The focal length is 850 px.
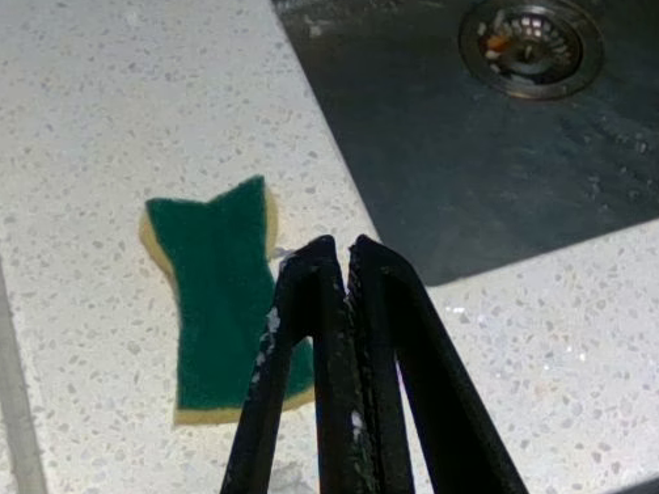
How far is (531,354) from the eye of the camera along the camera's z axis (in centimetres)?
33.1

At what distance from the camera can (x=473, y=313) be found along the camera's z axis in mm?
337

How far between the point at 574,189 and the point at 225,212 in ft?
1.26

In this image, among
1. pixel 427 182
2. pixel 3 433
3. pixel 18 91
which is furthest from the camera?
pixel 427 182

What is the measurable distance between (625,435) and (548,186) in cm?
36.9

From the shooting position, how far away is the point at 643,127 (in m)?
0.70

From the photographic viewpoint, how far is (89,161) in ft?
1.22

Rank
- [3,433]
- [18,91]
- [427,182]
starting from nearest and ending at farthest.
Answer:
[3,433] < [18,91] < [427,182]

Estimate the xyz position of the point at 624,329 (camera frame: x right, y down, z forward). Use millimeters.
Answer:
(115, 33, 340)

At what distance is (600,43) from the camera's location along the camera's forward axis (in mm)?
739

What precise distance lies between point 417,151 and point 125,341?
1.293 ft

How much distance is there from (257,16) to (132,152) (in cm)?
9.6

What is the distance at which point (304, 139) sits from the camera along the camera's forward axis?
377 millimetres

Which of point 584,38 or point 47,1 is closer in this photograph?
point 47,1

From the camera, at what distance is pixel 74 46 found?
405 mm

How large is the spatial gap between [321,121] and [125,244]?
0.10m

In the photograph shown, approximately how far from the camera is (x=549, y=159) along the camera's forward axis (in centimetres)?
67.7

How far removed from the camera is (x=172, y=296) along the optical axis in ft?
1.11

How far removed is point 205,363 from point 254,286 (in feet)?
0.12

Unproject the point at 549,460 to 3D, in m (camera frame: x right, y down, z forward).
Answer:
(0.079, 0.078, 0.309)

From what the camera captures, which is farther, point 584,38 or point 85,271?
point 584,38

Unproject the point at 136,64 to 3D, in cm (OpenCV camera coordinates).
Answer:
(-9.0, -8.4, 40.0)

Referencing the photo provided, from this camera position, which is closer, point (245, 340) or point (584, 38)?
point (245, 340)
